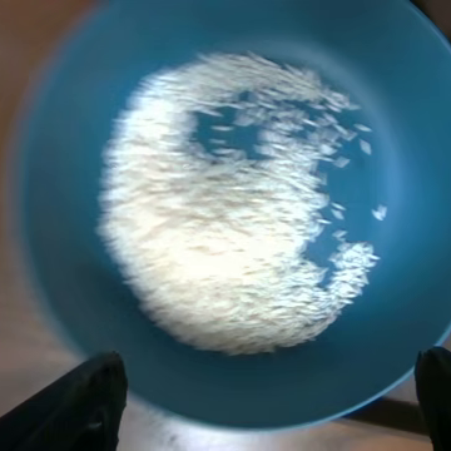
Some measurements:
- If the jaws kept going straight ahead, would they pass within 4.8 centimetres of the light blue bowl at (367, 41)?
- Nope
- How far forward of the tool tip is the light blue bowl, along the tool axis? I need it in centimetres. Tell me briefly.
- 12.9 centimetres forward.
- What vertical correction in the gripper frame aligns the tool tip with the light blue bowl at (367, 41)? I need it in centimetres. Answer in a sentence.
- Go 6.7 centimetres up.
